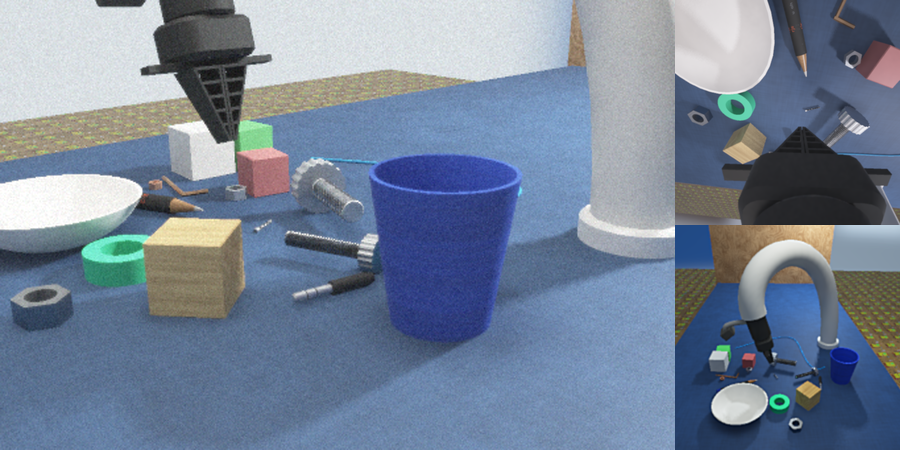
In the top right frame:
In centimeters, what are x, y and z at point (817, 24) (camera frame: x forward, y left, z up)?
(15.1, -3.7, 10.8)

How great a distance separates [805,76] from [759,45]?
76 millimetres

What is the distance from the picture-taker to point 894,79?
5.67 inches

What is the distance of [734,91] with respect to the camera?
179 mm

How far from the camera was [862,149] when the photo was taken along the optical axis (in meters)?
0.281

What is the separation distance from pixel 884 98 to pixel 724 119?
0.298 meters

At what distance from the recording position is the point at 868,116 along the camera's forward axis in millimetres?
226

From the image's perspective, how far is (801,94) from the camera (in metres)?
0.211

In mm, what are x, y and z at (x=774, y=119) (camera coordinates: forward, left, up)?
(250, 26, -14)

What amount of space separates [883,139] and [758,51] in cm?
29.5

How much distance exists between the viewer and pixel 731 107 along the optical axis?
0.752 feet

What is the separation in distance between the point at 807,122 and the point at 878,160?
21.8 cm

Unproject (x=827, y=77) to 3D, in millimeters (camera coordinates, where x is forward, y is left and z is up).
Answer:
(189, -61, 54)

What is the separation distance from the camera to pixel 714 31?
0.538 ft

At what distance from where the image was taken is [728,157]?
346 mm

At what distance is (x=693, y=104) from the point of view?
0.244 meters
